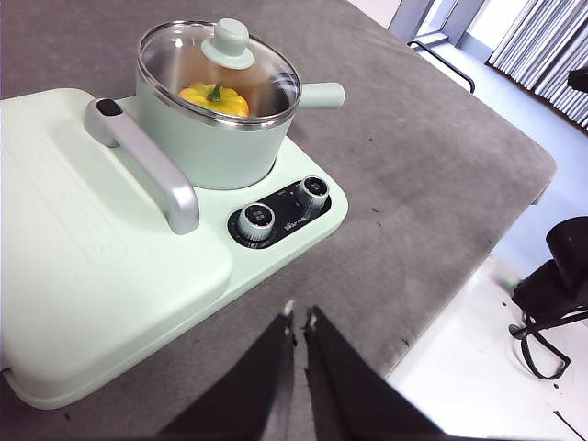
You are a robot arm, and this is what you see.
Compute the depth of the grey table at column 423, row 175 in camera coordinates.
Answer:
661 mm
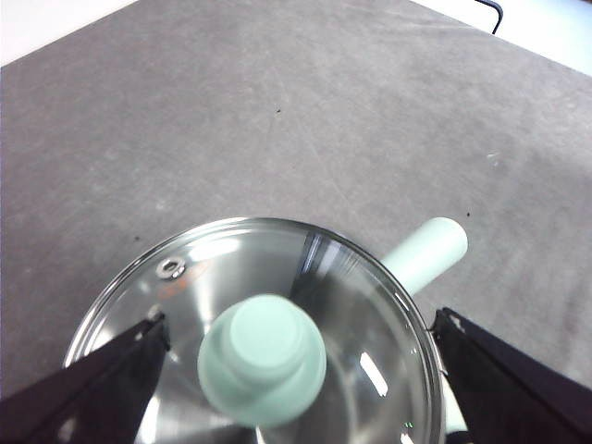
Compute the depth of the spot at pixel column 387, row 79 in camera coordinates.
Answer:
562 mm
